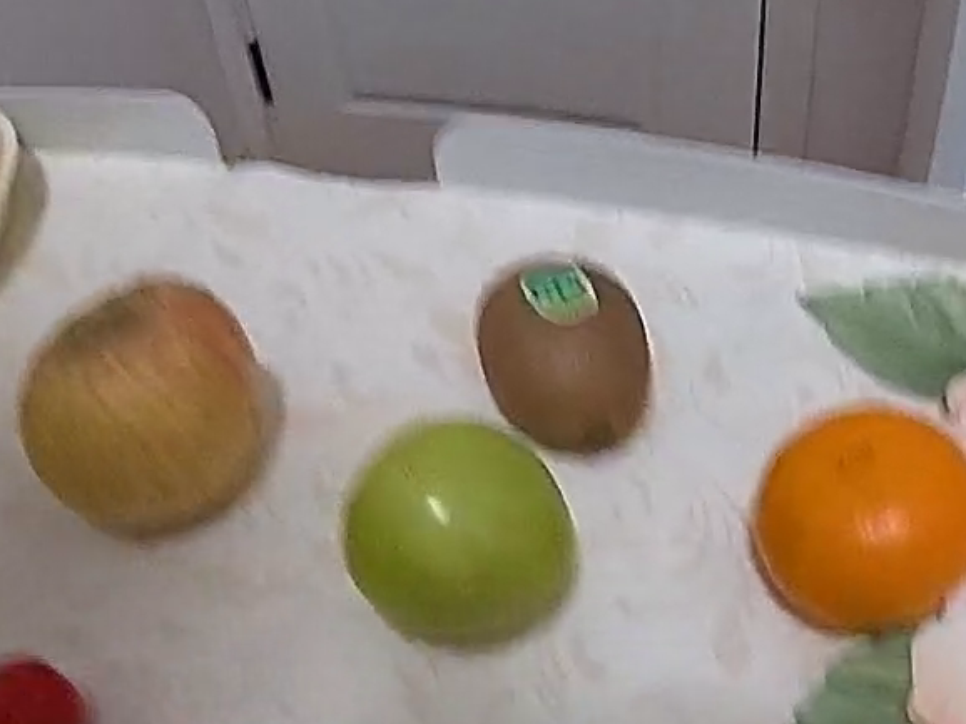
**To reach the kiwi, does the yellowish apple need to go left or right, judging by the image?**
right

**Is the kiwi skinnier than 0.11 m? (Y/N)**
Y

